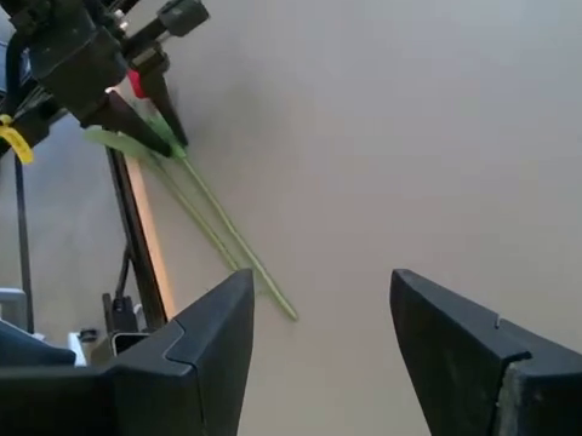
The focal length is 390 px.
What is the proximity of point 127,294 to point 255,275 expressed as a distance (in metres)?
0.135

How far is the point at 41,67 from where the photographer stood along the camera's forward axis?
0.819 ft

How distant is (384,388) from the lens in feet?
0.704

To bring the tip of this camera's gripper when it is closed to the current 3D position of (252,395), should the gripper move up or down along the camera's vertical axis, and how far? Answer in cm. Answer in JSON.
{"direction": "down", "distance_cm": 9.6}

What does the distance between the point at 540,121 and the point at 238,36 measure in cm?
26.9

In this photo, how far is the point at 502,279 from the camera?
20.2 cm

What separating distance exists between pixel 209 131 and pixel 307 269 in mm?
166

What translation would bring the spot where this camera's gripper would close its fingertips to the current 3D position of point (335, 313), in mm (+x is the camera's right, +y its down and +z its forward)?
(16, 40, 133)

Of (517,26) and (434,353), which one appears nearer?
(434,353)

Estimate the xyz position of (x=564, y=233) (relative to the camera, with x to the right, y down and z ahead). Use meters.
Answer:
(0.136, 0.008, 0.194)

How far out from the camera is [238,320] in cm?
8.0

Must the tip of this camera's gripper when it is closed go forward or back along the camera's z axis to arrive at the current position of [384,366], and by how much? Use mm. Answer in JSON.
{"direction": "forward", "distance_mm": 109}

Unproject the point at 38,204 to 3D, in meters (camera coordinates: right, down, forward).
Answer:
(-1.356, -0.075, 2.108)

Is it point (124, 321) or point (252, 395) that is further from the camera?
point (124, 321)

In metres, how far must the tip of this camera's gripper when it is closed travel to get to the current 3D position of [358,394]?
0.140

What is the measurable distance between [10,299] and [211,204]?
972 millimetres

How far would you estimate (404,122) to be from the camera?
257 millimetres

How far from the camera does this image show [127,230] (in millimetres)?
376

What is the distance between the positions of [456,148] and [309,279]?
0.398 feet

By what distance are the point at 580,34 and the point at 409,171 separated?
119mm

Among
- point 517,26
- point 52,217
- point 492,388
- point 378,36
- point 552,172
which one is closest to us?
point 492,388

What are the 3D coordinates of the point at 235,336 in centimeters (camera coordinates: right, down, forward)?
(-1.1, 2.3, 7.8)

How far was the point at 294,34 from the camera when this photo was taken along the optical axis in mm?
333

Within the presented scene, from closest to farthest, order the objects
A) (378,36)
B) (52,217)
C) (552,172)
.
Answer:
(552,172), (378,36), (52,217)

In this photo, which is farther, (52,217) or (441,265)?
(52,217)

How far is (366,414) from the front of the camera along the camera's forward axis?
215 mm

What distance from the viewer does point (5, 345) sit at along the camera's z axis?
35.54 inches
